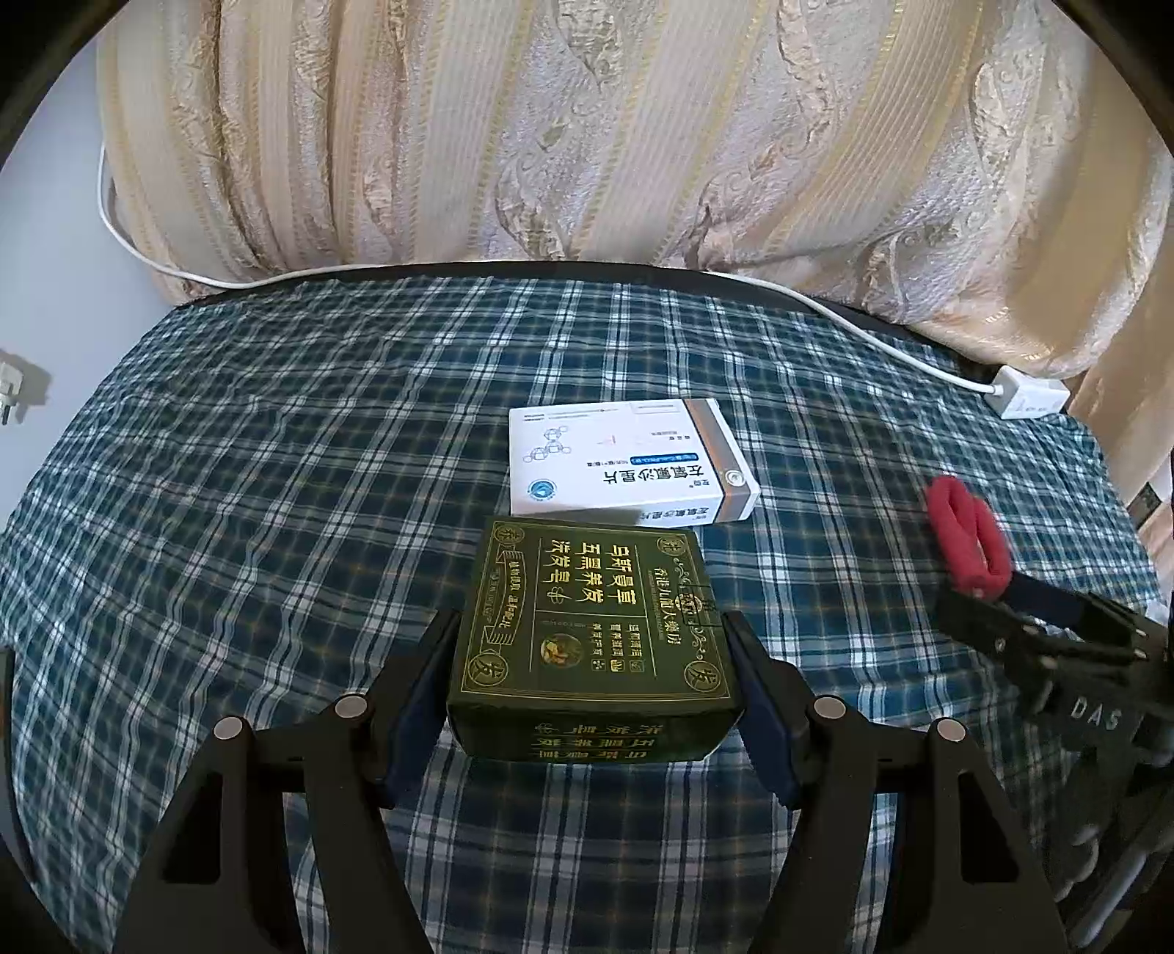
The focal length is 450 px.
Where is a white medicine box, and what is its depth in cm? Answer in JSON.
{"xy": [621, 461], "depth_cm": 18.5}
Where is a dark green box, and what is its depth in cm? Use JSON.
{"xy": [593, 650], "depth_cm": 9.7}
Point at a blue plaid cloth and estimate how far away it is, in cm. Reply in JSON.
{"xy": [266, 501], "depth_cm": 18.5}
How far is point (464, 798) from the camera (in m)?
0.115
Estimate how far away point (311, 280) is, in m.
0.348
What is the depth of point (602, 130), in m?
0.269
